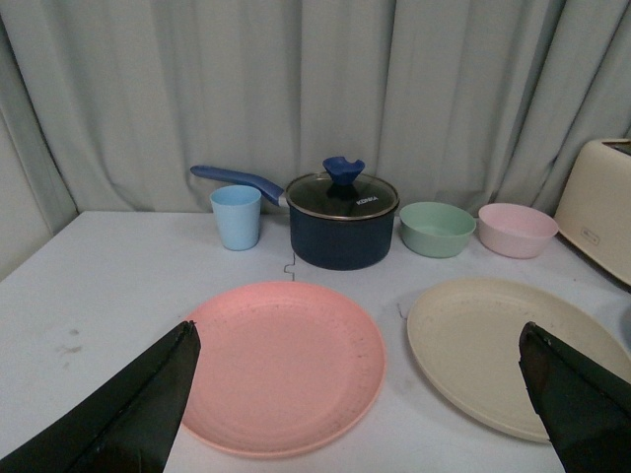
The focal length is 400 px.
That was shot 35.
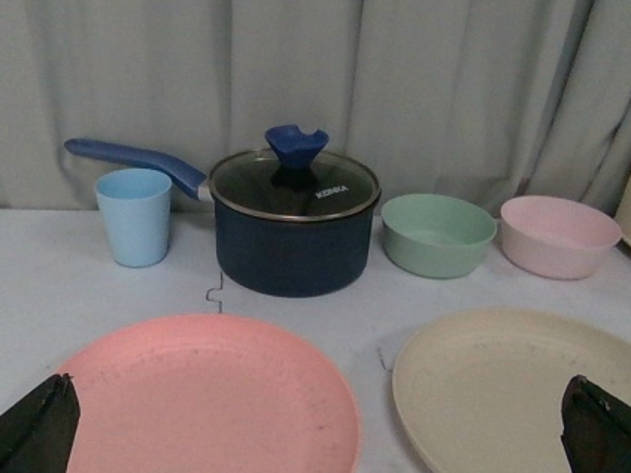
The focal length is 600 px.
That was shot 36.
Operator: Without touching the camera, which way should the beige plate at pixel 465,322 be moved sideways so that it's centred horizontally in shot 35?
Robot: Left
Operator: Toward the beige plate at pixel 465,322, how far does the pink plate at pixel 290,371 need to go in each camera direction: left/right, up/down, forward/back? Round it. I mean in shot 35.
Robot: Right 21 cm; up 4 cm; forward 6 cm
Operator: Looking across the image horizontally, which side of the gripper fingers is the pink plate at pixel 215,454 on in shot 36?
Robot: Left
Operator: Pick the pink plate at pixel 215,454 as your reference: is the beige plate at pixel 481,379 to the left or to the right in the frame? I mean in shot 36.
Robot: Right
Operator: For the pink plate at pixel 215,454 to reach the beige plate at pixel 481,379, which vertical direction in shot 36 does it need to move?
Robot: Up
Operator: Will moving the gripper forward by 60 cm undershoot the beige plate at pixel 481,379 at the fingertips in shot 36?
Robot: No
